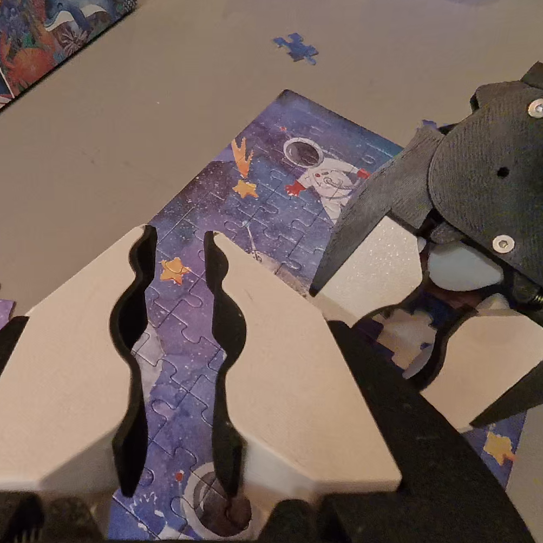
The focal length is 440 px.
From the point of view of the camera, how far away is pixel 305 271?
25.2cm

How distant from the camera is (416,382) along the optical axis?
0.587 feet

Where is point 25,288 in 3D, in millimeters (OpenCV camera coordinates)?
(-127, 9, 202)

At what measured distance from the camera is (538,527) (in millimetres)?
213

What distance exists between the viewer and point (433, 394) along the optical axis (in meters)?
0.168

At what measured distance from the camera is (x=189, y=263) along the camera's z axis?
0.773 ft

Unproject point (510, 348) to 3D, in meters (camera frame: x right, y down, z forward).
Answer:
(0.076, 0.026, 0.163)

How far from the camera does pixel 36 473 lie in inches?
2.29

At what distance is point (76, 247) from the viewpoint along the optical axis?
0.222 meters

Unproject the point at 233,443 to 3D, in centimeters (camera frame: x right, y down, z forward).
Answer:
(-0.7, 3.0, 7.5)

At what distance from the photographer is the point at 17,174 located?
0.774 feet

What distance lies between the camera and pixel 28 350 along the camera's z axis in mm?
79

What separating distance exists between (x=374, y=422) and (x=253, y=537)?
0.425ft
